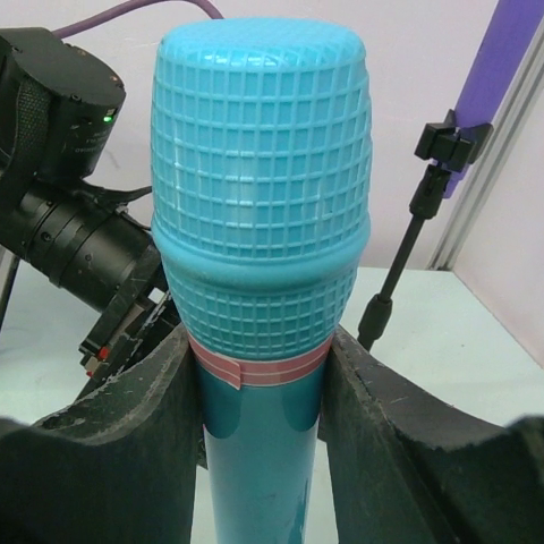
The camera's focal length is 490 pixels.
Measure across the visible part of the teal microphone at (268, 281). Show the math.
Actual span ≈ 3.6 cm
Endpoints: (168, 281), (354, 281)
Span in pixels = 354 - 168 = 186 px
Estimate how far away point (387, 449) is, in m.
0.068
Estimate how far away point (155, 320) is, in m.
0.236
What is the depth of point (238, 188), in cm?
7.6
